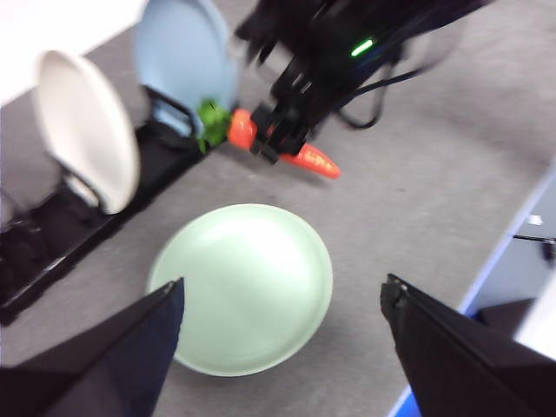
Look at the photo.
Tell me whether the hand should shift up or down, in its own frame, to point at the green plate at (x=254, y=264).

down

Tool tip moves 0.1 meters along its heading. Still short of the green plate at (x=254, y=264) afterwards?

yes

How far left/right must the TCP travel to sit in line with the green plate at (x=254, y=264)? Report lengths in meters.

0.035 left

